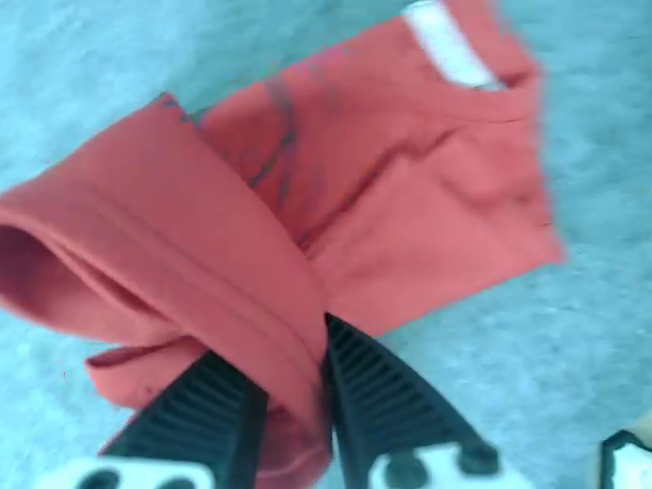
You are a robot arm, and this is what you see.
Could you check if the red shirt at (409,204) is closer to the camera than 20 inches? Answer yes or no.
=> yes
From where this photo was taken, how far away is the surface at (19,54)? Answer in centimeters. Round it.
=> It's about 22 centimeters away.
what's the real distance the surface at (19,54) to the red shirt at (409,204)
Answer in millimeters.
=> Somewhere around 198 millimeters.
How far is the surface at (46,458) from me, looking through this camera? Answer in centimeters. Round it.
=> About 25 centimeters from the camera.
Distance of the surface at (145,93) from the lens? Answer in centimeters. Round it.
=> 22 centimeters or so.
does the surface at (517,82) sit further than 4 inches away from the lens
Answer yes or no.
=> yes
